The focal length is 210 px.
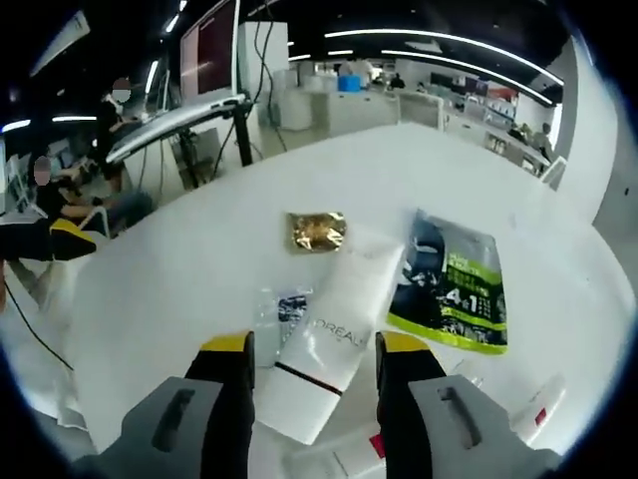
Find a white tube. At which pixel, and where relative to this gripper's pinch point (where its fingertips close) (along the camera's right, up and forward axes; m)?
(334,344), offset (-0.001, -0.003, -0.020)

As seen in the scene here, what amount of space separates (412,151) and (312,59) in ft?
17.230

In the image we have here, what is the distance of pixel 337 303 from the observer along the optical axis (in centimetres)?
13.3

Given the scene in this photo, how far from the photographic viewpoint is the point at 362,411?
0.097 m

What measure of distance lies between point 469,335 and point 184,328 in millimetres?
232

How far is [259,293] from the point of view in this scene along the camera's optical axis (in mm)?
168

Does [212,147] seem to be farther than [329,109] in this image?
No

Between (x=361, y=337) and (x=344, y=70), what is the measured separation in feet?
15.018

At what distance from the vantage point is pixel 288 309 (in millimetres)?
156

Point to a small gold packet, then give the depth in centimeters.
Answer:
(316, 231), 22.0 centimeters

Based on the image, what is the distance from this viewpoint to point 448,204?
26.2 centimetres

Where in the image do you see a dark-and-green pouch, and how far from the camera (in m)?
(454, 284), 0.159 m

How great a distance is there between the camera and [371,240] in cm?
20.6

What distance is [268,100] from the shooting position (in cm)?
321.8

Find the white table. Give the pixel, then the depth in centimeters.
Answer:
(199, 259), 19.7 centimeters

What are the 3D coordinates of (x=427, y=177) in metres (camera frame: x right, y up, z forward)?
(0.198, 0.112, 0.326)

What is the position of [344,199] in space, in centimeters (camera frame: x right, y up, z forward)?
(3.8, 5.3, 27.0)

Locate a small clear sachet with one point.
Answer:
(274, 317)

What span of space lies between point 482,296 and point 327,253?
159mm

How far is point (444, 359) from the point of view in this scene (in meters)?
0.115

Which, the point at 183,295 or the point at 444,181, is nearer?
the point at 183,295

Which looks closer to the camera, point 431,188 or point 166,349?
point 166,349
